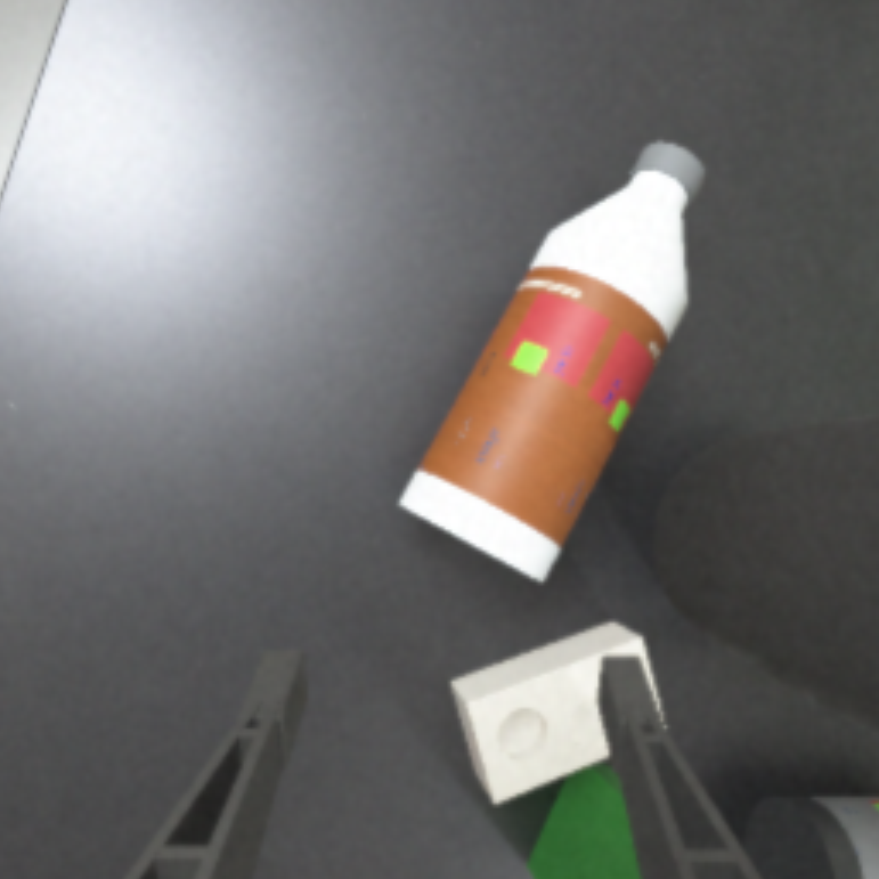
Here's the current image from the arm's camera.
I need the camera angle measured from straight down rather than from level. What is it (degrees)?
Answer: 12°
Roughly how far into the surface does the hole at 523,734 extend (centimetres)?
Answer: 0.9 cm
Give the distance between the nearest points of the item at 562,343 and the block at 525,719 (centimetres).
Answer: 4.1 cm
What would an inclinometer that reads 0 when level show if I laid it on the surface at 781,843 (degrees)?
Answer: 90°
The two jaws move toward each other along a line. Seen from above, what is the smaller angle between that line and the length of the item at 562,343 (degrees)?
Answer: 62°
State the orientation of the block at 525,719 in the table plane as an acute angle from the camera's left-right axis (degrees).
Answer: 16°
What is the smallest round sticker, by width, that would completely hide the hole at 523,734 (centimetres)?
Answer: 2.2 cm
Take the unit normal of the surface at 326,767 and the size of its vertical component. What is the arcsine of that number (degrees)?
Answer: 90°
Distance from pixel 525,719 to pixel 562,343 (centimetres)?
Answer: 16.3 cm
